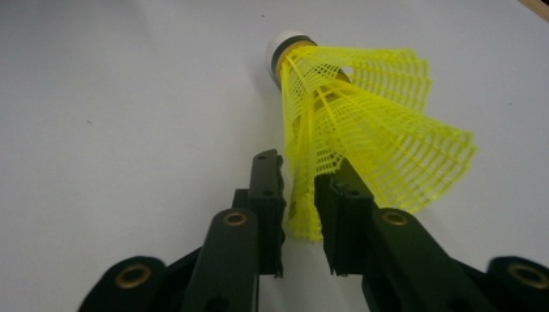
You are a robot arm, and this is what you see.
**Roughly how far is the yellow shuttlecock located at (363, 123) from the spot at (496, 174) in the actual scene?**
About 12.3 cm

**Am I right that the yellow shuttlecock located at (363, 123) is closer to the camera than the spot at (483, 72), or not?**
Yes

**Where along the depth axis is the spot at (496, 174), counting from the camera?**
About 15.7 cm

**depth check: the spot at (194, 39) beyond the spot at (138, 144)?**
Yes

**What depth would a depth sensor at the camera report for the spot at (16, 101)?**
About 12.7 cm

